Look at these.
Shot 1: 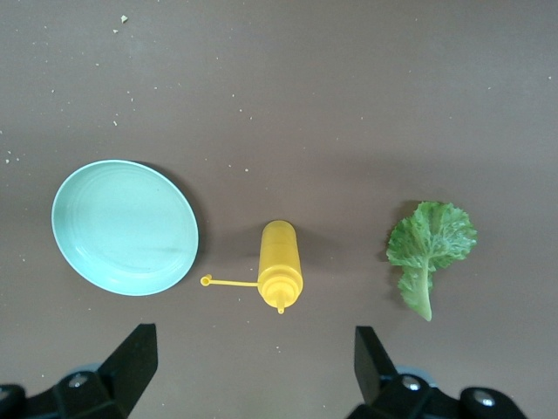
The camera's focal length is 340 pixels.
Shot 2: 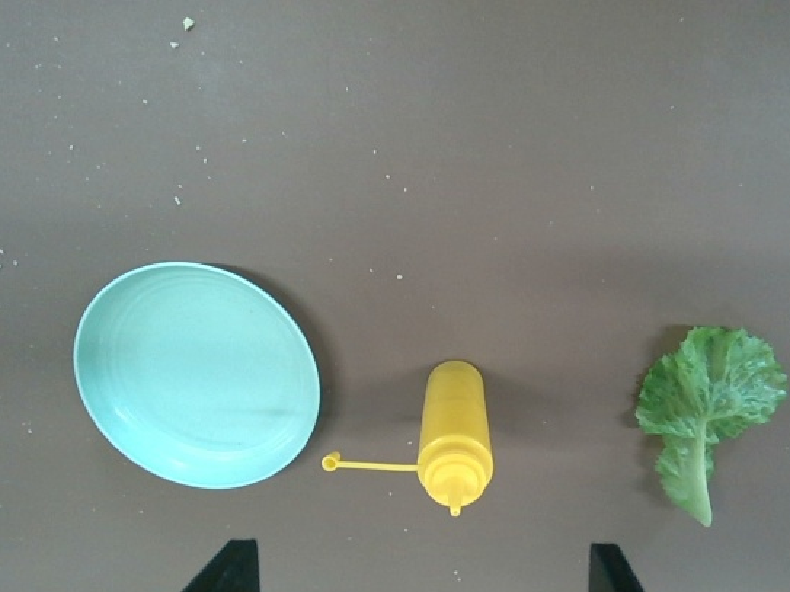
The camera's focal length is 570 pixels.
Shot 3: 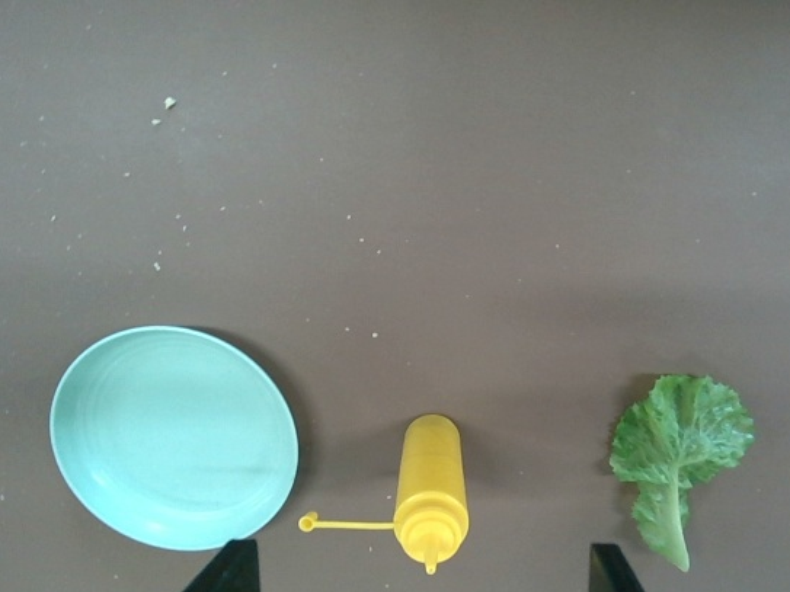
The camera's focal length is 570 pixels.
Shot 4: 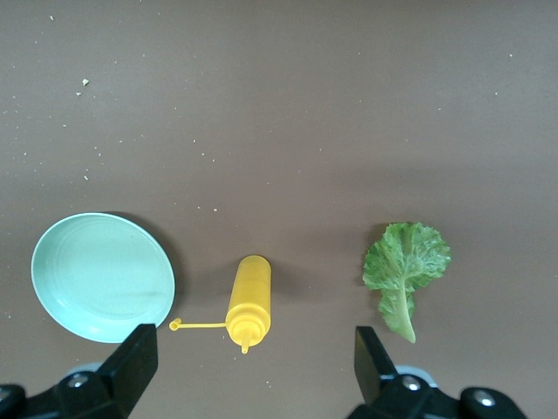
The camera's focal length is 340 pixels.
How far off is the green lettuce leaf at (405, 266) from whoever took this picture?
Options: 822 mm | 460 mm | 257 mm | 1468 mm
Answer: 460 mm
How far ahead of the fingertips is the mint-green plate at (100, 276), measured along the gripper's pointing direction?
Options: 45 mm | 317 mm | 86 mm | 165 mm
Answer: 317 mm
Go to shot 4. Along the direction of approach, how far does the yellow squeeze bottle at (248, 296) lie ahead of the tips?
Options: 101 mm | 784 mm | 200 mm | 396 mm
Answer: 200 mm
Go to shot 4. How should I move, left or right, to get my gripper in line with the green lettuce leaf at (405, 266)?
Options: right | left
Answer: right
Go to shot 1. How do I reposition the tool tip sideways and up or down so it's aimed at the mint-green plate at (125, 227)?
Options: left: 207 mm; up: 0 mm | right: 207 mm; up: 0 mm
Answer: left: 207 mm; up: 0 mm
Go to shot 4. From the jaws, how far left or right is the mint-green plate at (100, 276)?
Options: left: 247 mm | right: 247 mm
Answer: left: 247 mm
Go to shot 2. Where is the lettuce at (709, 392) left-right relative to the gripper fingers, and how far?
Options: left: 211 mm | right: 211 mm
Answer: right: 211 mm
